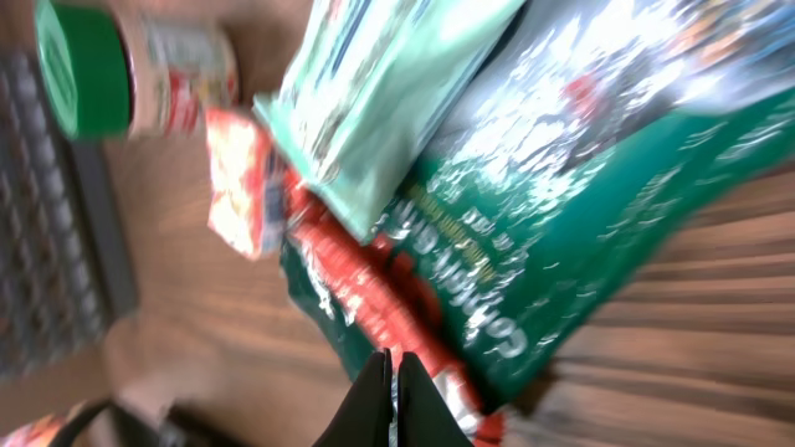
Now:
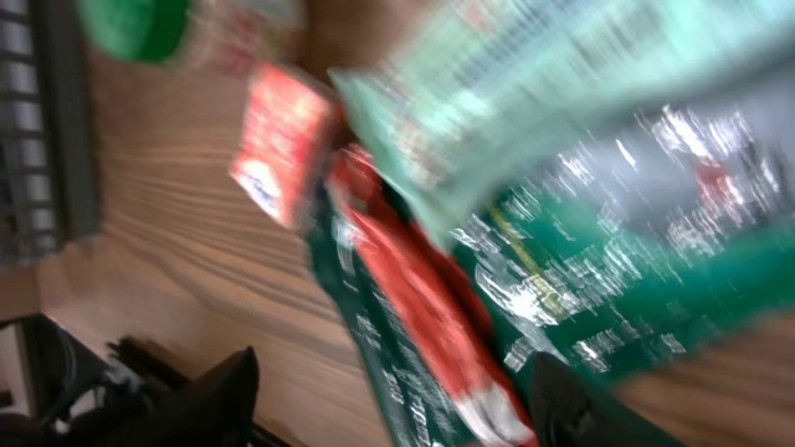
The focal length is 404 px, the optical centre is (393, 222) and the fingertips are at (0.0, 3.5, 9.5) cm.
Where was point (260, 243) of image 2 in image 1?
[254, 284]
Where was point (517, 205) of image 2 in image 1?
[430, 179]
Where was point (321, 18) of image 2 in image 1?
[249, 54]
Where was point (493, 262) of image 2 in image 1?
[424, 245]
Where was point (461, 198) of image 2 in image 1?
[367, 181]
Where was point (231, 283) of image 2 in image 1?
[238, 327]
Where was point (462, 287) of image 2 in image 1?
[407, 278]
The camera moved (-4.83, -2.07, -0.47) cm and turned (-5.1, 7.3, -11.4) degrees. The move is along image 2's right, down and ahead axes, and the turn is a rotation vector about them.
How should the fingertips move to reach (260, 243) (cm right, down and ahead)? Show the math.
Match in image 1: (254, 284)
Lens distortion: small
With the camera's turn undone = (254, 284) rotated by (5.1, -7.3, 11.4) degrees = (188, 215)
Disparity in x = 188 − 260 = -72 px
Pixels from centre = 188 − 393 = -205 px
Depth = (focal length × move right − pixels from centre × move ahead) ÷ disparity = (404 × (-4.83) − (-205) × (-0.47)) ÷ (-72) = (-1951.32 − 96.35) ÷ (-72) = -2047.67 ÷ (-72) = 28.4 cm
Right of the camera = (x − centre x) × depth ÷ focal length = (260 − 393) × 28.4 ÷ 404 = -9.3 cm
Down from the camera = (y − centre y) × depth ÷ focal length = (243 − 222) × 28.4 ÷ 404 = 1.5 cm
From the fingertips = (right, down, depth) − fingertips = (-9.3, 1.5, 28.4) − (0.0, 3.5, 9.5) = (-9.3, -2.0, 18.9) cm
Between the fingers? no
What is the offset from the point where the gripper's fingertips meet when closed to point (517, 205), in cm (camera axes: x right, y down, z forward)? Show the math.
Match in image 1: (430, 179)
Lens distortion: small
With the camera's turn undone = (430, 179) rotated by (5.1, -7.3, 11.4) degrees = (390, 146)
Disparity in x = 390 − 517 = -127 px
Pixels from centre = 390 − 393 = -3 px
Depth = (focal length × move right − pixels from centre × move ahead) ÷ disparity = (404 × (-4.83) − (-3) × (-0.47)) ÷ (-127) = (-1951.32 − 1.41) ÷ (-127) = -1952.73 ÷ (-127) = 15.4 cm
Right of the camera = (x − centre x) × depth ÷ focal length = (517 − 393) × 15.4 ÷ 404 = 4.7 cm
Down from the camera = (y − centre y) × depth ÷ focal length = (205 − 222) × 15.4 ÷ 404 = -0.6 cm
From the fingertips = (right, down, depth) − fingertips = (4.7, -0.6, 15.4) − (0.0, 3.5, 9.5) = (4.7, -4.1, 5.9) cm
Between the fingers? no
